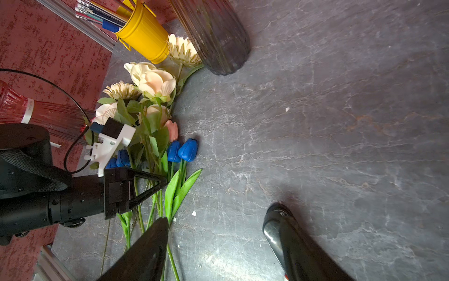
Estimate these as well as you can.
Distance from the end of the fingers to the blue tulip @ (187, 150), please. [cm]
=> 21.9
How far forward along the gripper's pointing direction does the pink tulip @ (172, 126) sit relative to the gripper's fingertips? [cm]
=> 25.5
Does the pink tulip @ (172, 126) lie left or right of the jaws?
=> left
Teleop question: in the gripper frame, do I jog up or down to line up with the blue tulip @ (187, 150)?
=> down
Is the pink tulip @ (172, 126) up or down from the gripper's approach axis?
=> down
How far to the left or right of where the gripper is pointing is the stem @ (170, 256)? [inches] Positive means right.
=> -3.8
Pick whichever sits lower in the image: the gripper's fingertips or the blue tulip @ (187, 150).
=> the gripper's fingertips
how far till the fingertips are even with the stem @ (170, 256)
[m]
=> 0.108
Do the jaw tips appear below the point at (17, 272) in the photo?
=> no
